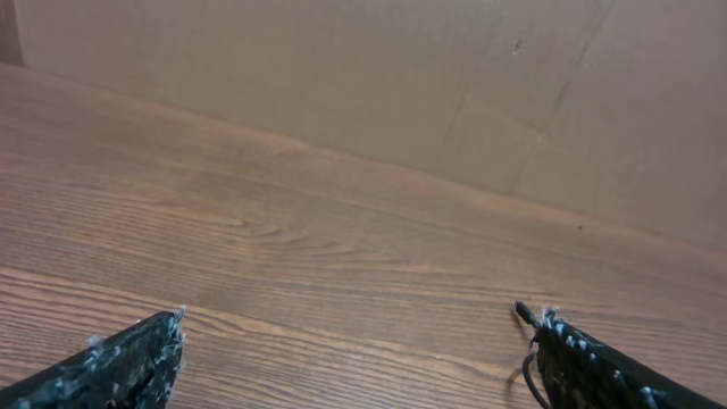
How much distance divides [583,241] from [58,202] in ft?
2.173

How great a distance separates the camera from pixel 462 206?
556 mm

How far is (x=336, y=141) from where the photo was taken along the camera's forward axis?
2.004 ft

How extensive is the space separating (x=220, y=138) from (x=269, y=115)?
93 millimetres

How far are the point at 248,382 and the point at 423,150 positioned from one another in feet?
1.514

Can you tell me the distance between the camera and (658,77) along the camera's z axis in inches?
21.87

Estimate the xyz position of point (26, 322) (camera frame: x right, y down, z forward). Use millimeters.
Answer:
(-223, 77, 241)

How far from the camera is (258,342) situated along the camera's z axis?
0.897 ft

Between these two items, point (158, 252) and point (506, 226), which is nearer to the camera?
point (158, 252)

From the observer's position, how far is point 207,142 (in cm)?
51.4

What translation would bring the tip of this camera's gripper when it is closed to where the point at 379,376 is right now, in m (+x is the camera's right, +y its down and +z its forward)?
(0.012, 0.095, 0.181)

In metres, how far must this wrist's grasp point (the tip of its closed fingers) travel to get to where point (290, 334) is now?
0.210

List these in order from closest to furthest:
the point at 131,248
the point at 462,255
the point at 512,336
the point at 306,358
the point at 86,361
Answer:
the point at 86,361, the point at 306,358, the point at 131,248, the point at 512,336, the point at 462,255

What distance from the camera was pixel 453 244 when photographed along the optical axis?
1.498 feet

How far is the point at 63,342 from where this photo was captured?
23.6 cm

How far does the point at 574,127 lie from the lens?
595mm

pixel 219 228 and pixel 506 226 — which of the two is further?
pixel 506 226

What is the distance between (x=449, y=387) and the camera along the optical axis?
11.14 inches

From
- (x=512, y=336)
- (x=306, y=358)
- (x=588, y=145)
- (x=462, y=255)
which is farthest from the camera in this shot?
(x=588, y=145)

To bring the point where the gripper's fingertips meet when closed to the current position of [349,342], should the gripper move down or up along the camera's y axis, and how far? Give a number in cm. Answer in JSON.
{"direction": "down", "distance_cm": 7.6}

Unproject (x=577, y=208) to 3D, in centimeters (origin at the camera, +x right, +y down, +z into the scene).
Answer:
(38.7, 0.6, 66.7)

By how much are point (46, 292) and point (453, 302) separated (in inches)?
13.21

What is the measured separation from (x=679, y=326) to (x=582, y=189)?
27.5 centimetres

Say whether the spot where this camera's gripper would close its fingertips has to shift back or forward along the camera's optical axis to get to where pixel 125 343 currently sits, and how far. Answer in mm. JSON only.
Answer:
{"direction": "back", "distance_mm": 21}

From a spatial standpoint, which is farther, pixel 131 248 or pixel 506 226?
pixel 506 226

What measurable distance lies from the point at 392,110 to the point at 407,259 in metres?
0.275

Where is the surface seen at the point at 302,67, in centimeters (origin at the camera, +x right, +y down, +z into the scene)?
(-9.3, -20.7, 55.5)
